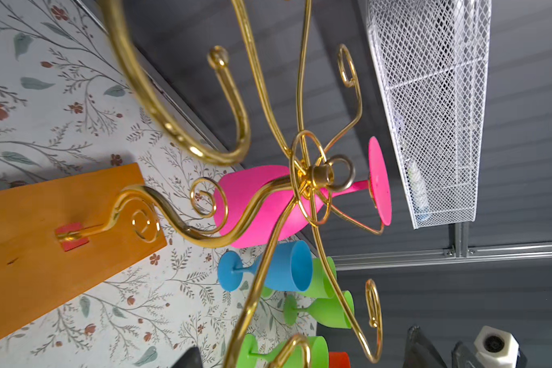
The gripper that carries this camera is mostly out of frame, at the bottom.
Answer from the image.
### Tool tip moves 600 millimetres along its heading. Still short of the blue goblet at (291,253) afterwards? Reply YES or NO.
NO.

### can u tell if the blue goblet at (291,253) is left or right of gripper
left

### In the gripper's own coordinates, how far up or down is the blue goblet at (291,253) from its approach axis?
Down: 184 millimetres.

